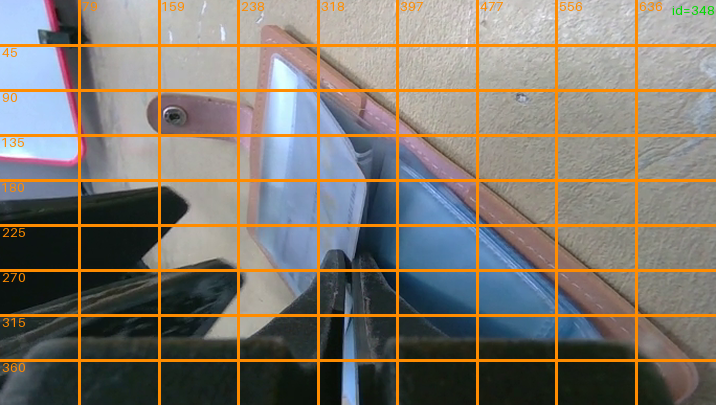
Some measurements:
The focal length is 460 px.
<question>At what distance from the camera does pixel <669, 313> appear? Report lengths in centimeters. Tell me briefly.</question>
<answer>I'd say 8.5 cm.</answer>
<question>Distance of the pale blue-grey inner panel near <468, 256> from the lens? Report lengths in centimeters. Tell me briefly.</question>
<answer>11.4 cm from the camera.</answer>
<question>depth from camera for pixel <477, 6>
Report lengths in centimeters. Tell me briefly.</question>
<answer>Roughly 10.3 cm from the viewpoint.</answer>
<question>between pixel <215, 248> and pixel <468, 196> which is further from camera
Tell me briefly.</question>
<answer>Pixel <215, 248> is the more distant one.</answer>
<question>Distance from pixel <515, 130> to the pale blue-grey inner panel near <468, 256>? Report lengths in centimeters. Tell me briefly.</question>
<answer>Approximately 3.3 cm.</answer>
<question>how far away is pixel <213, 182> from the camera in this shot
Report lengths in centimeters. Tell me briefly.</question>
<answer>Maybe 25.8 cm.</answer>
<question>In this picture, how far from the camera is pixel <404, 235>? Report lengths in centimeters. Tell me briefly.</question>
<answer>It's about 13.1 cm away.</answer>
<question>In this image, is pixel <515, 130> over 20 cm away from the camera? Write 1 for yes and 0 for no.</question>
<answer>0</answer>
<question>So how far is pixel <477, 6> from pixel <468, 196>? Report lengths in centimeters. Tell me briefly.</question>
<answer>Straight line: 4.4 cm.</answer>
